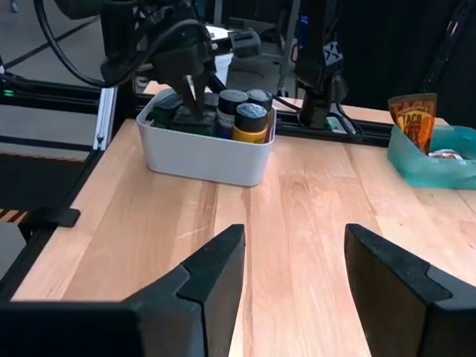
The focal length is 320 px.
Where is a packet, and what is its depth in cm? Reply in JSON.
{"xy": [413, 108], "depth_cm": 56.4}
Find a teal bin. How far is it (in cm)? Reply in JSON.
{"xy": [425, 172], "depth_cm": 54.5}
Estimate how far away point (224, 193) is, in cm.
46.6
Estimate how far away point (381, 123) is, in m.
0.699
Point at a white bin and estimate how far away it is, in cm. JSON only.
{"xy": [183, 154], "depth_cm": 45.2}
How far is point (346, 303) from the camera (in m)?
0.353
